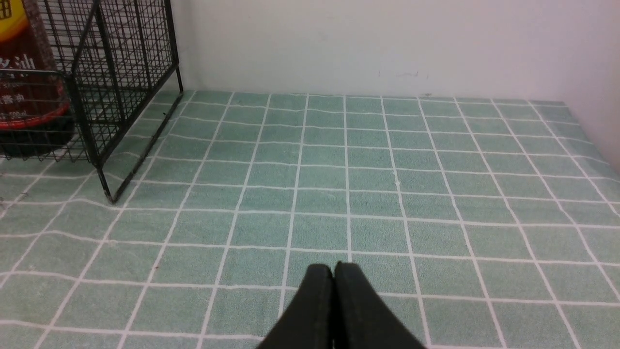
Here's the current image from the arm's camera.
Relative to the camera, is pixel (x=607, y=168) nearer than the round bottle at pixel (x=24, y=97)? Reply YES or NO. NO.
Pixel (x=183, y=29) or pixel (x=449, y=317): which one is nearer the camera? Pixel (x=449, y=317).
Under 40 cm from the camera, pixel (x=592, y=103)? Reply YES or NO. NO.
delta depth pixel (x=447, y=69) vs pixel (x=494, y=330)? 48.1 cm.
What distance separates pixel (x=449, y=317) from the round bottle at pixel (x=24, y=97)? 37.2 cm.
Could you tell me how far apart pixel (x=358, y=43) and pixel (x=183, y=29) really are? 21.6 cm.
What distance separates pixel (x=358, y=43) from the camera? 54.7 cm.
